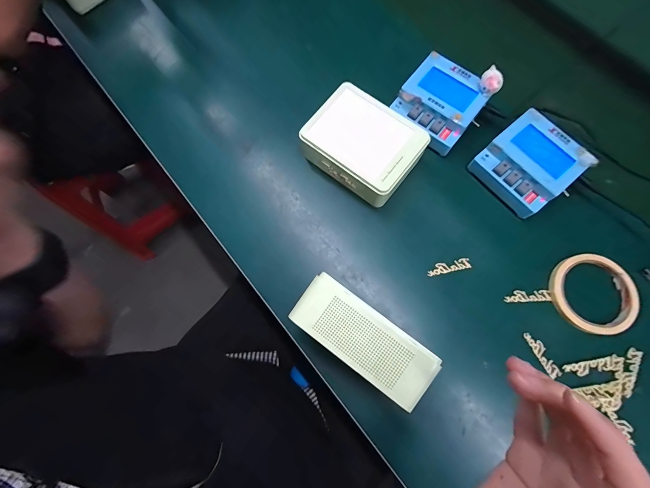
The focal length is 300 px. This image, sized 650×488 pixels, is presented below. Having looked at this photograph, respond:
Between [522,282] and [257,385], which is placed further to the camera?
[257,385]

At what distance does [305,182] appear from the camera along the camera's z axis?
42.6 cm

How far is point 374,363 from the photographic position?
27.2 centimetres

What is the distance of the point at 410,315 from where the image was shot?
0.38 meters

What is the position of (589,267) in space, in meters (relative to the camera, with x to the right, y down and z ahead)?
(0.336, 0.030, 0.383)

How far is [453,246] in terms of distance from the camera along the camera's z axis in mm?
394

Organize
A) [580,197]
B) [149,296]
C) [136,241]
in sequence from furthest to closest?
1. [149,296]
2. [136,241]
3. [580,197]

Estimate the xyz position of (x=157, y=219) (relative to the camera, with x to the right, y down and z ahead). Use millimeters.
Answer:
(-553, -82, 997)

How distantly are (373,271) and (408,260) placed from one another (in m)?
0.05

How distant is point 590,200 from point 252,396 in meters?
0.57

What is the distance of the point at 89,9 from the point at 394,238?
63.7cm

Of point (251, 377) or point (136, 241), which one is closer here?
point (251, 377)

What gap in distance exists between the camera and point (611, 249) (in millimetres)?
377

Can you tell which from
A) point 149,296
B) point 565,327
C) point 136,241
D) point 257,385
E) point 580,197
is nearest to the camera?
point 565,327

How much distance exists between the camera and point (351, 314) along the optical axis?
0.28 meters

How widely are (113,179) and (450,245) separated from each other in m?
1.34

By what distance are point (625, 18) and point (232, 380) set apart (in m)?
0.89

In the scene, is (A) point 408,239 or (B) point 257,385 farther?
(B) point 257,385

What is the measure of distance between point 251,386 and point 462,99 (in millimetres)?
530

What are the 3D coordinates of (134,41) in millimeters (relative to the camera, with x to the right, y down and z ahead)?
(-327, -349, 519)

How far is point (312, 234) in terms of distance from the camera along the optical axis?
0.41 m

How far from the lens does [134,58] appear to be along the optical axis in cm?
52.0

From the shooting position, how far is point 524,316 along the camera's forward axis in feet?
1.20
